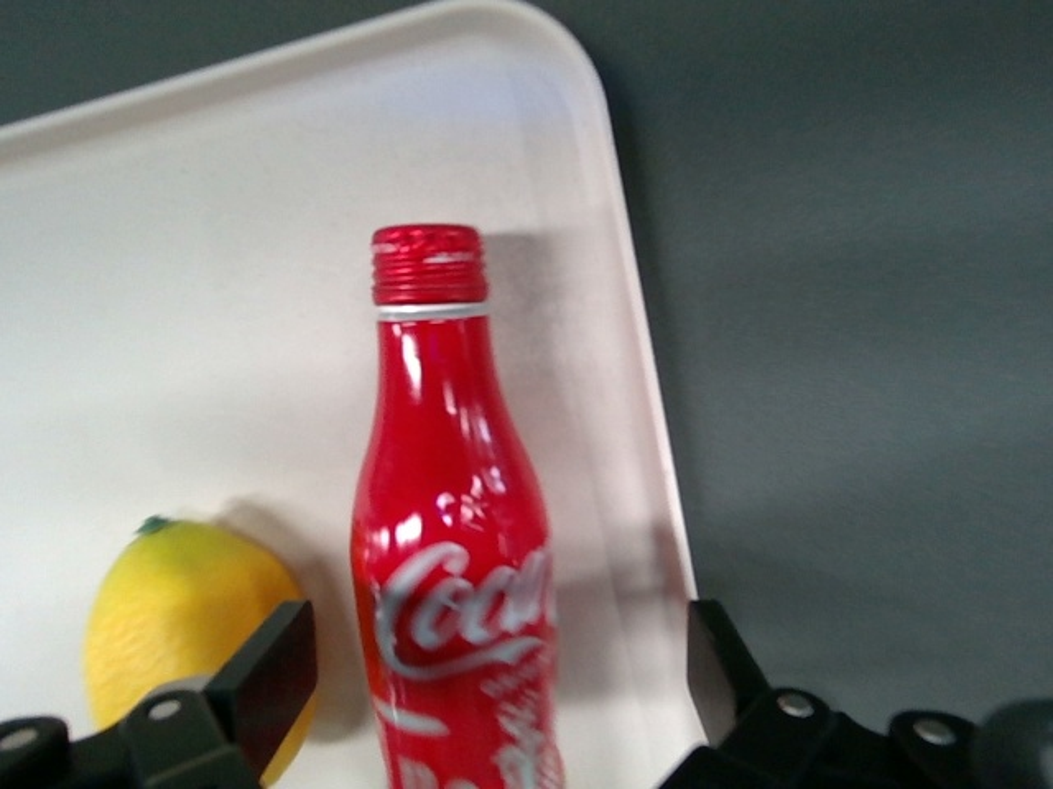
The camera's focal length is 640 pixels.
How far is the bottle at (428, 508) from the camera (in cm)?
15.2
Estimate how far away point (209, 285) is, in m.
0.190
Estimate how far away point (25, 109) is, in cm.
19.2
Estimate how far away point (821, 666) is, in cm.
18.3
